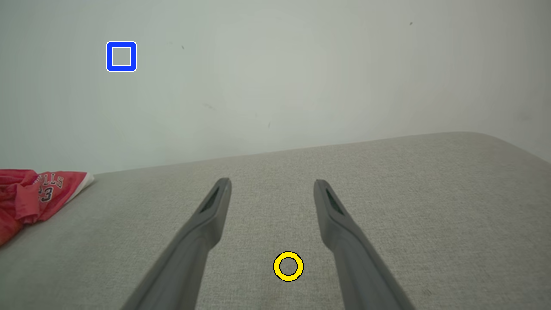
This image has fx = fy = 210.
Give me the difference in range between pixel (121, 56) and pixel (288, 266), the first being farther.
by 358 mm
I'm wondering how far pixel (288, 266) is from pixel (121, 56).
Estimated: 660 mm.
